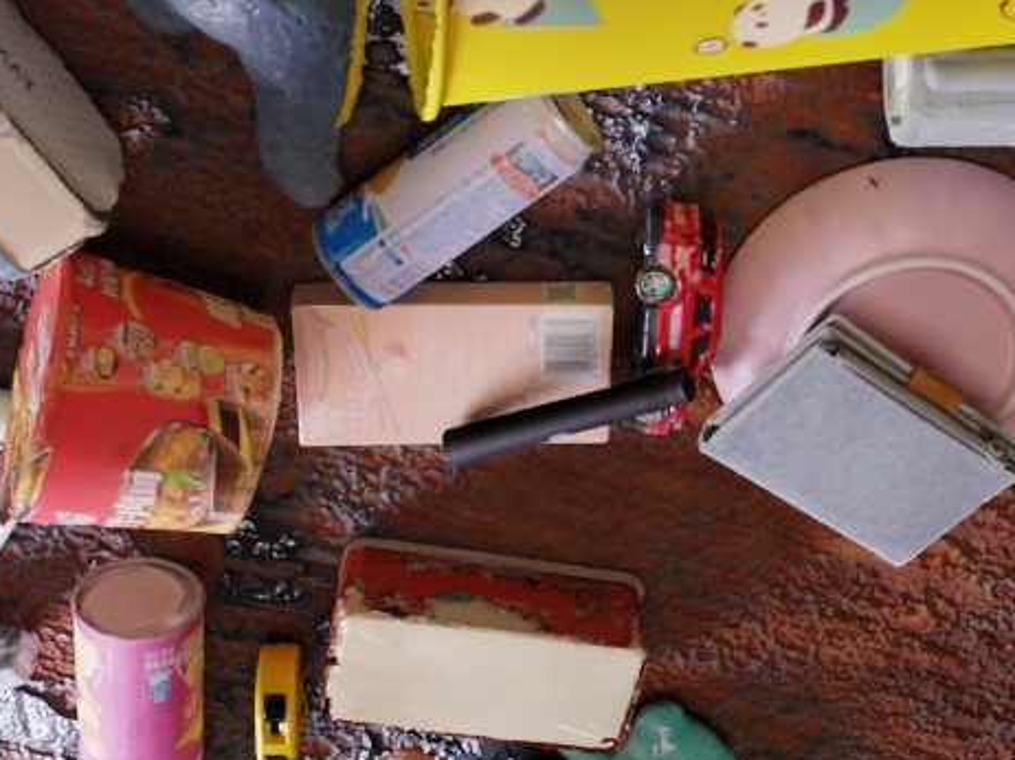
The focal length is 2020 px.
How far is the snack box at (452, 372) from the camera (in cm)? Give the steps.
Edges: (293, 366), (612, 362)
Physical size ≈ 15.9 cm
Size in the image = √((612 − 293)² + (366 − 362)²) = 319 px
Depth = focal length × physical size / size in the image = 2020 × 15.9 / 319 = 100.7 cm
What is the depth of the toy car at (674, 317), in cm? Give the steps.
Edges: (672, 198), (665, 435)
Physical size ≈ 11.5 cm
Size in the image = √((672 − 665)² + (435 − 198)²) = 237 px
Depth = focal length × physical size / size in the image = 2020 × 11.5 / 237 = 98.0 cm
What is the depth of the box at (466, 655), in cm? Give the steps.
Edges: (330, 626), (643, 669)
Physical size ≈ 16.9 cm
Size in the image = √((643 − 330)² + (669 − 626)²) = 316 px
Depth = focal length × physical size / size in the image = 2020 × 16.9 / 316 = 108.0 cm
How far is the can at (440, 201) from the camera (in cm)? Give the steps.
Edges: (331, 277), (582, 101)
Physical size ≈ 14.2 cm
Size in the image = √((582 − 331)² + (277 − 101)²) = 307 px
Depth = focal length × physical size / size in the image = 2020 × 14.2 / 307 = 93.4 cm
